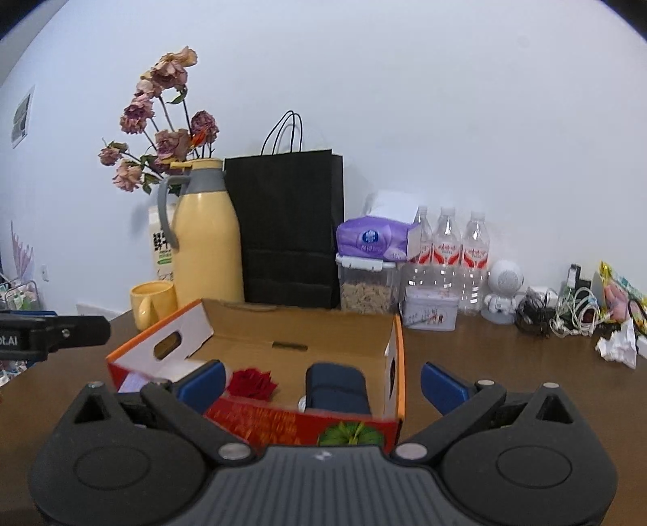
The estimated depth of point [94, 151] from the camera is 79 cm.
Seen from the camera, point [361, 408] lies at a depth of 30 cm.
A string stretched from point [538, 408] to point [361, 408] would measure 25 cm.
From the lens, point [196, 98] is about 65 cm away.
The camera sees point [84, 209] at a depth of 88 cm.
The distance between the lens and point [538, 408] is 6 cm.
